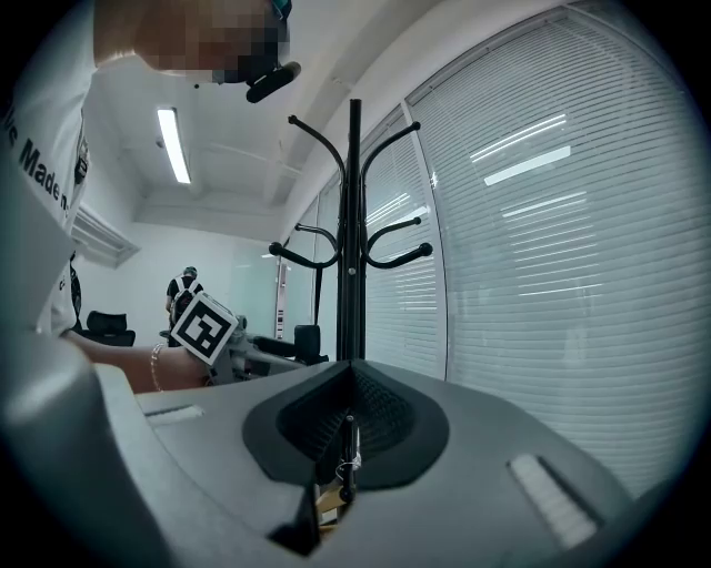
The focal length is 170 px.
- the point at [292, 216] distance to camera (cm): 286.9
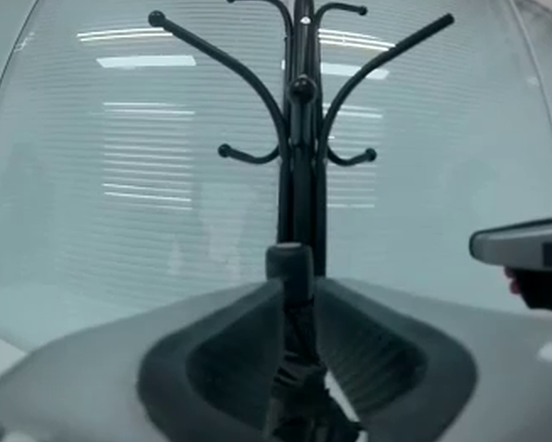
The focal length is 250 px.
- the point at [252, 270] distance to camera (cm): 72.4
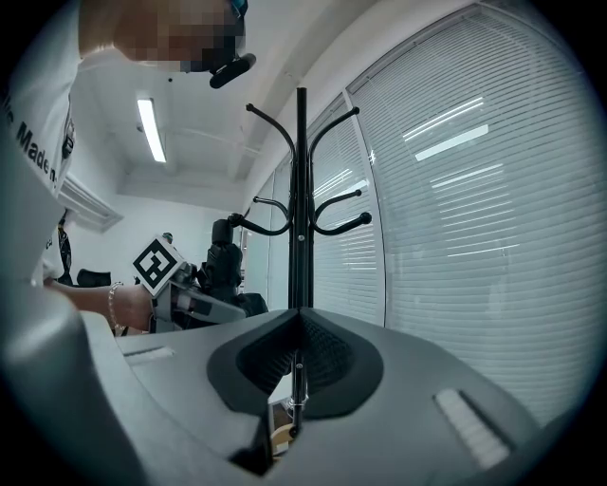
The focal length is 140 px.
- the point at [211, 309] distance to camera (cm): 18.6
